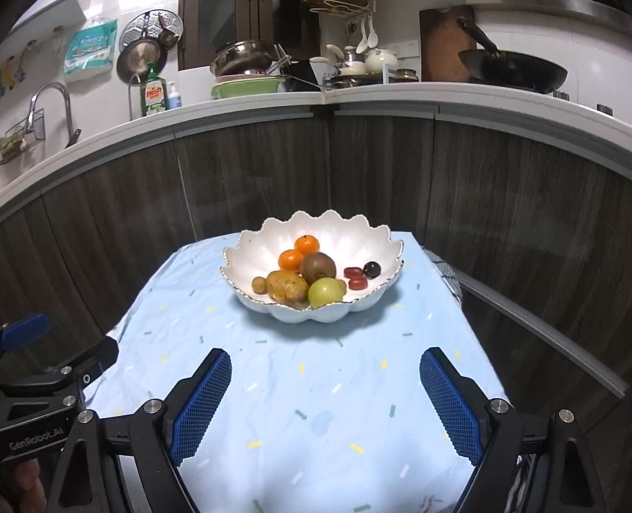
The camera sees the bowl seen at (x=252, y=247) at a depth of 0.478 metres.
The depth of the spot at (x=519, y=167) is 0.331 metres.
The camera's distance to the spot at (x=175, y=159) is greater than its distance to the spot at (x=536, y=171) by 0.261 metres.
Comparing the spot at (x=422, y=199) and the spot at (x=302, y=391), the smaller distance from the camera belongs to the spot at (x=302, y=391).
